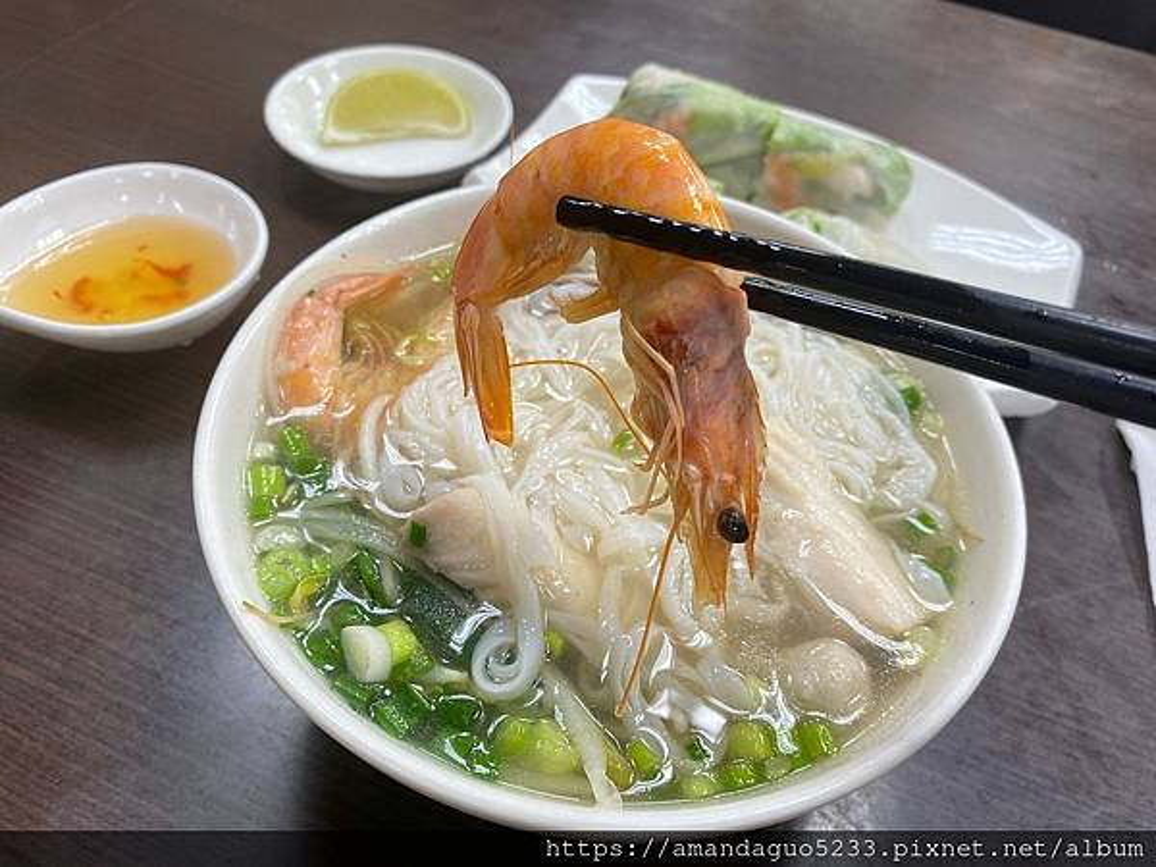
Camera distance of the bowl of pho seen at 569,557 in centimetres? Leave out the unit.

30.9

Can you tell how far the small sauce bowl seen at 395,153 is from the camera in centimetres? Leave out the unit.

46.4

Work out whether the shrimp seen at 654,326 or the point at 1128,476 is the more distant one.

point at 1128,476

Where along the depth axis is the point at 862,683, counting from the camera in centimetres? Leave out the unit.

29.3

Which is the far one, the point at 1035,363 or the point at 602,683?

point at 602,683

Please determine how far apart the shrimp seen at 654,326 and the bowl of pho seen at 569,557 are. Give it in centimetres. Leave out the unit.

6.7

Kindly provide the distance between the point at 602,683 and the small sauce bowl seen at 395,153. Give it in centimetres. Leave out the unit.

22.9

